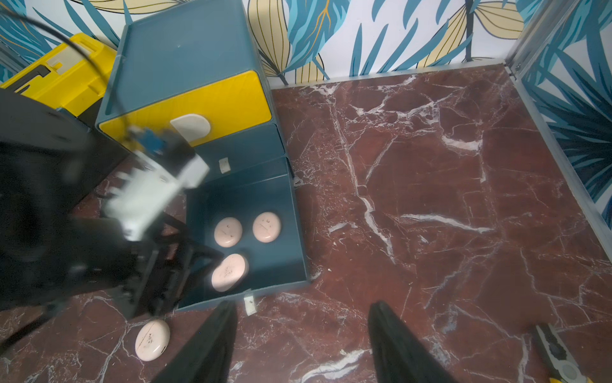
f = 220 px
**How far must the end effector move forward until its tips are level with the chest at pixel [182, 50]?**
25.7 centimetres.

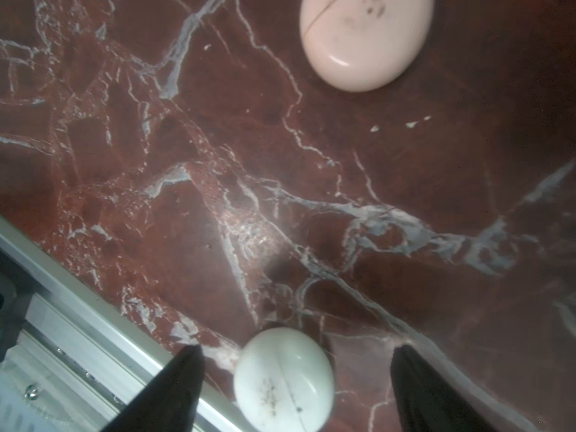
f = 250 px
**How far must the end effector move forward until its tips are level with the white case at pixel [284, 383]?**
0.7 centimetres.

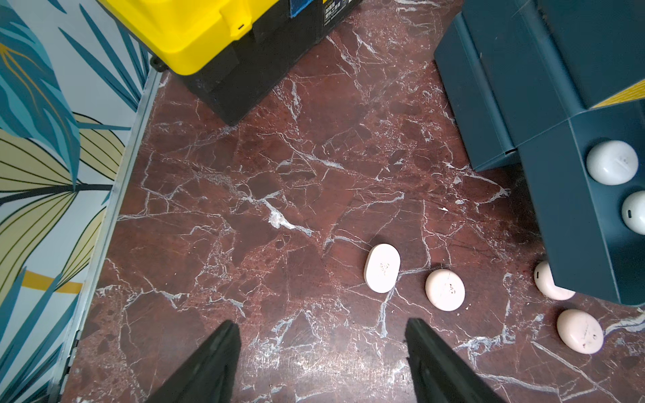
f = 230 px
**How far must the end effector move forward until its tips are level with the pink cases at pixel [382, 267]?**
16.1 centimetres.

